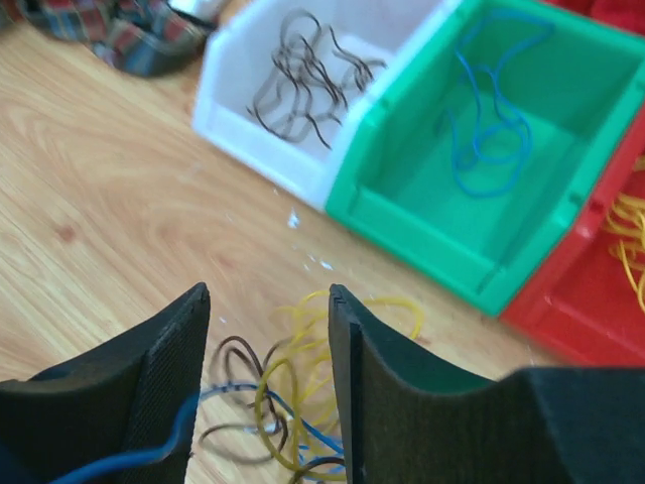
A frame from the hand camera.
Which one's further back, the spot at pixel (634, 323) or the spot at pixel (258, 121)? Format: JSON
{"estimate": "spot at pixel (258, 121)"}
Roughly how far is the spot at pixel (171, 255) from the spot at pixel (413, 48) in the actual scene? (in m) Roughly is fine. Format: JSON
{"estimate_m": 0.21}
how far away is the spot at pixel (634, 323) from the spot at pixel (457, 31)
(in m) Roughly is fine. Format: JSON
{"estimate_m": 0.21}
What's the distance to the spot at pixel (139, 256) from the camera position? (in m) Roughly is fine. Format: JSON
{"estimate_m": 0.30}
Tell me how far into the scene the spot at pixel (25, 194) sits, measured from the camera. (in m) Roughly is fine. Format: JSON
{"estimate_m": 0.33}
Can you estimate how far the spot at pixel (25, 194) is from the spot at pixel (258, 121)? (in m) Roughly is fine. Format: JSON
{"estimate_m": 0.20}
